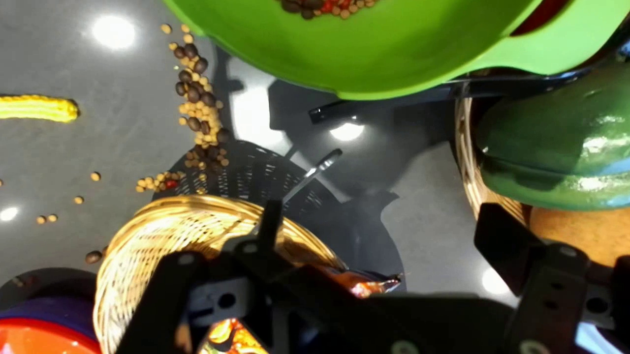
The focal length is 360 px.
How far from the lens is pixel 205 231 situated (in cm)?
26.6

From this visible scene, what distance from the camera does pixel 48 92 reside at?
0.239 metres

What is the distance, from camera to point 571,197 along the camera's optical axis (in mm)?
187

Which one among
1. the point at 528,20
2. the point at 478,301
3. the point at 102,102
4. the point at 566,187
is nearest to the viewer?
the point at 478,301

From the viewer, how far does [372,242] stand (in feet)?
0.944

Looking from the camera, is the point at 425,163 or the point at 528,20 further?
the point at 425,163

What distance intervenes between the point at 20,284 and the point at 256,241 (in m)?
0.283

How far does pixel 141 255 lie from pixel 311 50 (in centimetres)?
16.3

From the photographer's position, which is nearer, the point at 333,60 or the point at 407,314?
the point at 407,314

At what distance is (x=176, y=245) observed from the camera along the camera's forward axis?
0.842 feet

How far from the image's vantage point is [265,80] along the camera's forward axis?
241mm

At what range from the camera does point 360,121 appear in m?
0.253

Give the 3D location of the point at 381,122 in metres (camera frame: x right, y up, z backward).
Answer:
(0.046, 0.039, -0.253)

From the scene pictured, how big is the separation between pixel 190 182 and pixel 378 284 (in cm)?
15.3

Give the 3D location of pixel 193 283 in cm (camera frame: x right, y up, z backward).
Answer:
(-3.3, -2.9, -9.7)

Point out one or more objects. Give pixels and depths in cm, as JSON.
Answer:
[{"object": "green bowl", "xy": [374, 64], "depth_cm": 19.8}, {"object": "woven basket", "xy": [120, 260], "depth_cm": 21.6}, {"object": "vegetable basket", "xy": [463, 140], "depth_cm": 20.6}, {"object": "ladle", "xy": [473, 88], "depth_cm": 18.4}, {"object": "handle", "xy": [334, 110], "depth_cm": 24.9}]

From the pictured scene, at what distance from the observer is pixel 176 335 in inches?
3.15

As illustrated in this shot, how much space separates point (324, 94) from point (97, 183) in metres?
0.176
